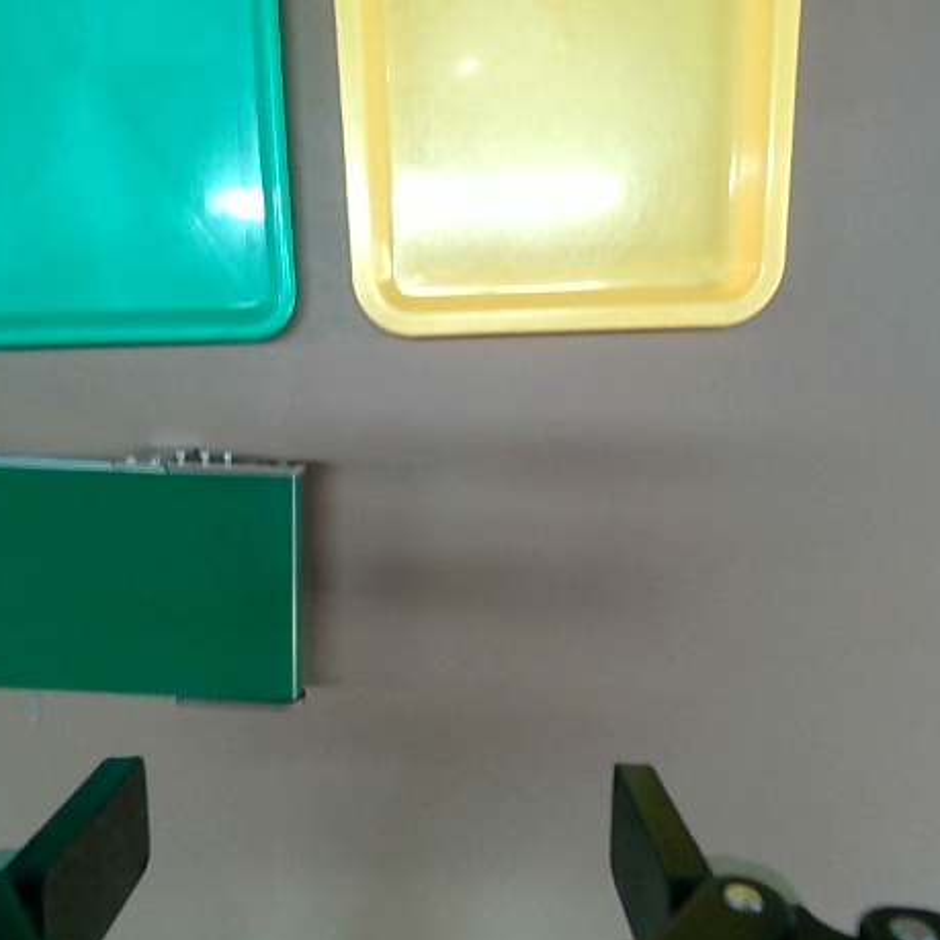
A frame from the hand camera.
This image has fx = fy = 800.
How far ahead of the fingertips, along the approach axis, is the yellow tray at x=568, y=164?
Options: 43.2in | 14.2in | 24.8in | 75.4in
14.2in

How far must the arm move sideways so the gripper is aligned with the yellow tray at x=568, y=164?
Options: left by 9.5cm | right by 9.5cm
right by 9.5cm

